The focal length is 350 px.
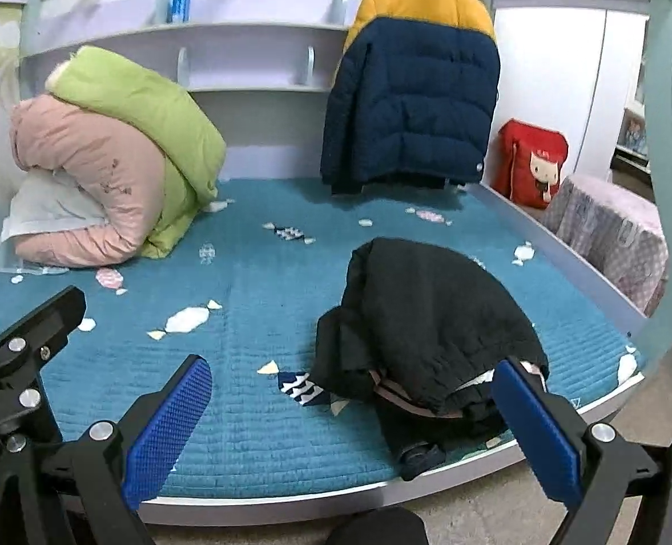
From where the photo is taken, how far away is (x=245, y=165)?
51.26 inches

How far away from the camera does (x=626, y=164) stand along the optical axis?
1347mm

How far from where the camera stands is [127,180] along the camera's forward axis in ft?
2.314

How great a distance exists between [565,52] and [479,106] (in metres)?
0.964

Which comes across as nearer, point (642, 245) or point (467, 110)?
point (642, 245)

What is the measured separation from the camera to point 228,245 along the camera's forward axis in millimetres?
919

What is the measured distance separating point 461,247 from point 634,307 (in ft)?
1.841

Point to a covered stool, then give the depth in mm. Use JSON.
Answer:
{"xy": [607, 232], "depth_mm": 799}

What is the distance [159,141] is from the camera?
772mm

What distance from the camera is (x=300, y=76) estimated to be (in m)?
1.124

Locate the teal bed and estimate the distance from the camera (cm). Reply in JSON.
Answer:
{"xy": [247, 403], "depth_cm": 52.5}

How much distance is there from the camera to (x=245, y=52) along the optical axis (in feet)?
3.394

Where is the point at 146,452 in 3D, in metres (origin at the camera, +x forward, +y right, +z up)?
(0.070, -0.048, -0.045)

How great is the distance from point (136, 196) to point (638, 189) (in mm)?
2178

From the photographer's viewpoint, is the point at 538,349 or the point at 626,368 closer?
the point at 538,349

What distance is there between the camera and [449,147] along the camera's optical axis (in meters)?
1.069

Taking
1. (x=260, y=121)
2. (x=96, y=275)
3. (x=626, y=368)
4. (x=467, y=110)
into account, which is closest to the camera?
(x=626, y=368)

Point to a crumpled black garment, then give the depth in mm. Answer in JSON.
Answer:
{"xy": [435, 323], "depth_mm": 434}

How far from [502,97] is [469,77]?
57.4 centimetres

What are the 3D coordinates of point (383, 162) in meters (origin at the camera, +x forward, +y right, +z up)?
(1.086, 0.153, 0.354)
